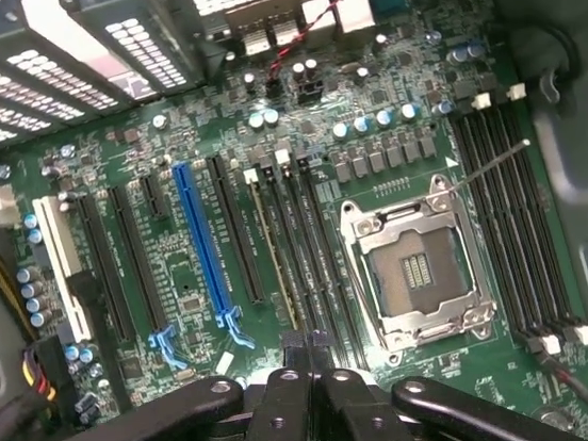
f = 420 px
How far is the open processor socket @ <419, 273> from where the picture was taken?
252 mm
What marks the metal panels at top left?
Rows of small holes
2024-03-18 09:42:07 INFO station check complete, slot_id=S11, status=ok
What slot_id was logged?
S11
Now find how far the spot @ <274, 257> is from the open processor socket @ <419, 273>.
87 mm
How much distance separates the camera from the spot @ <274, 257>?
251 mm
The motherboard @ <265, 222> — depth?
250 mm
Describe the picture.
A black gripper reaches over a green computer motherboard with a metal-framed processor socket, memory slots and expansion slots, one of them blue.
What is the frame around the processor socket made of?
It seems to be made of shiny metal.
